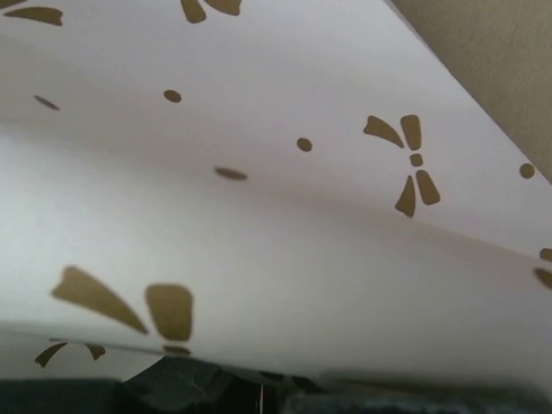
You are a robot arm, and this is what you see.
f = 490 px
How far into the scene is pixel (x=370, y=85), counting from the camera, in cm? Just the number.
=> 14.7
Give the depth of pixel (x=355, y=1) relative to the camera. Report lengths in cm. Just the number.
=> 15.1
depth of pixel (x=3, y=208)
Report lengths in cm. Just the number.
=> 6.1
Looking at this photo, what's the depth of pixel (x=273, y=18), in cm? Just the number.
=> 15.3
